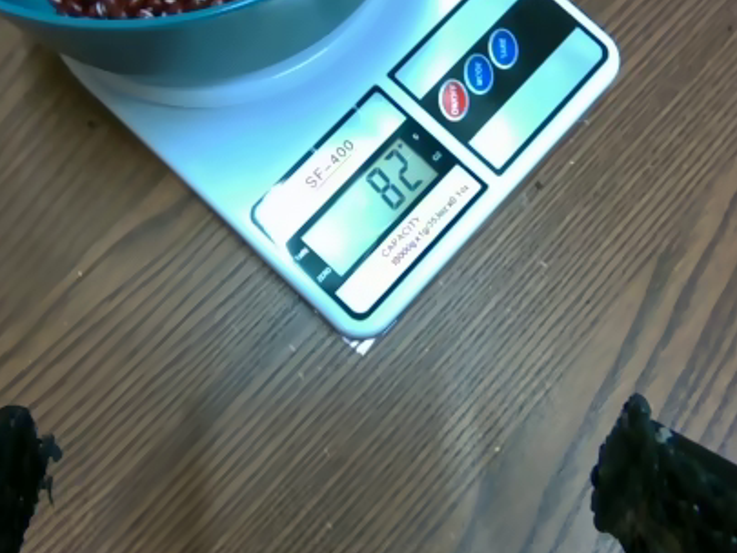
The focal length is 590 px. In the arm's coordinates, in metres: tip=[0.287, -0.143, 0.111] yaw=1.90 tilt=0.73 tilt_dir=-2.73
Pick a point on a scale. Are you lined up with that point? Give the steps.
Scale: pixel (366, 193)
Going straight down, the gripper lands at: (350, 416)
Gap right in the image ≈ 0.006 m
Gap up in the image ≈ 0.076 m
Image right, in the arm's axes = (cos(yaw), sin(yaw)) = (cos(1.90), sin(1.90)) = (-0.323, 0.946)
Image up, in the arm's axes = (-sin(yaw), cos(yaw)) = (-0.946, -0.323)
Move = gap right × image right + gap up × image up = 0.006 × (-0.323, 0.946) + 0.076 × (-0.946, -0.323) = (-0.074, -0.019) m
New position = tip + move = (0.287, -0.143) + (-0.074, -0.019) = (0.213, -0.162) m
Distance to move = √((-0.074)² + (-0.019)²) = 0.076 m
Lined up (within 0.02 m)? 0.076 ≥ 0.02, so no
